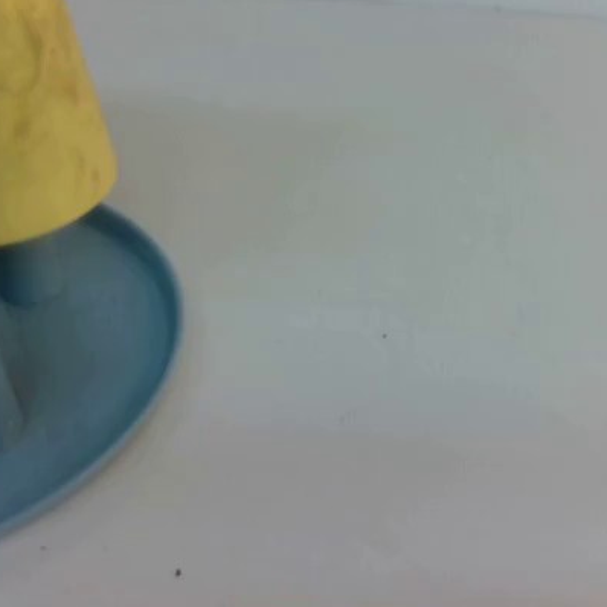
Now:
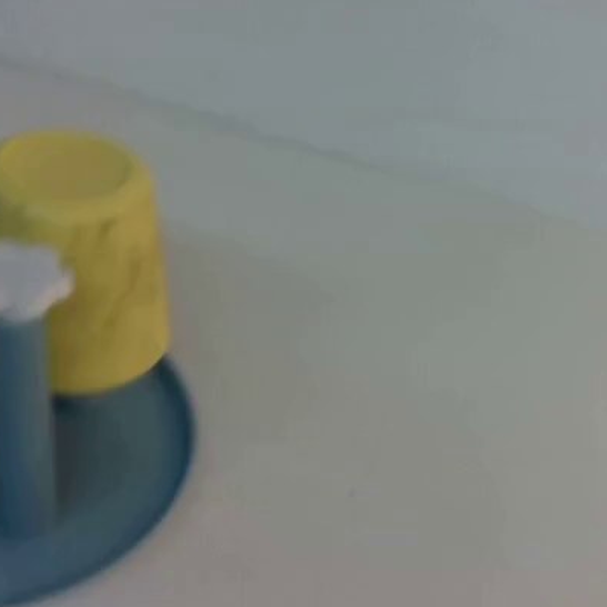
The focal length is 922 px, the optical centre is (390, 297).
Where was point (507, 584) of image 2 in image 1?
[601, 389]
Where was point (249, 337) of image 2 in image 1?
[231, 190]
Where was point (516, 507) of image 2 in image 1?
[591, 307]
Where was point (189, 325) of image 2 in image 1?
[158, 189]
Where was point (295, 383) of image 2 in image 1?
[295, 226]
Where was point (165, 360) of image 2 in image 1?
[133, 225]
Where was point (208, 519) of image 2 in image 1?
[215, 380]
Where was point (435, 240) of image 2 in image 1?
[431, 64]
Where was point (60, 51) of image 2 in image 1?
out of view
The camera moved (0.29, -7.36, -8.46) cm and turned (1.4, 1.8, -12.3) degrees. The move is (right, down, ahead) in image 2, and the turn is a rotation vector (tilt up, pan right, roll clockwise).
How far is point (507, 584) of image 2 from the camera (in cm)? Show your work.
Same point in image 1: (601, 389)
Lens distortion: small
With the camera's turn undone = (601, 389) rotated by (-1.4, -1.8, 12.3) degrees = (545, 451)
Shift in y = 451 − 584 = -133 px
Pixels from centre = 451 − 297 = 154 px
Depth = (focal length × move down − pixels from centre × move ahead) ÷ shift = (922 × (-7.36) − 154 × (-8.46)) ÷ (-133) = (-6785.92 − (-1302.84)) ÷ (-133) = -5483.08 ÷ (-133) = 41.2 cm
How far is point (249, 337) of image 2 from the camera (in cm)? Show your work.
Same point in image 1: (231, 190)
Lens distortion: small
With the camera's turn undone = (231, 190) rotated by (-1.4, -1.8, 12.3) degrees = (226, 178)
Shift in y = 178 − 337 = -159 px
Pixels from centre = 178 − 297 = -119 px
Depth = (focal length × move down − pixels from centre × move ahead) ÷ shift = (922 × (-7.36) − (-119) × (-8.46)) ÷ (-159) = (-6785.92 − 1006.74) ÷ (-159) = -7792.66 ÷ (-159) = 49.0 cm
